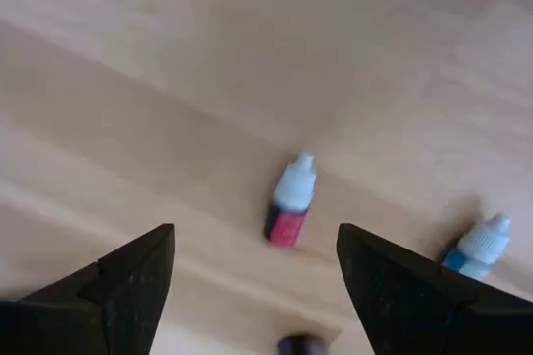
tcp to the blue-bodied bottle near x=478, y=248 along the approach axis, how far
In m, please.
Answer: 0.046
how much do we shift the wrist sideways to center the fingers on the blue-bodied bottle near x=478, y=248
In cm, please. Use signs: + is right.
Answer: 11.8
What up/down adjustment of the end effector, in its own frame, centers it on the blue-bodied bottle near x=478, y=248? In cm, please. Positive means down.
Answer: 3.3
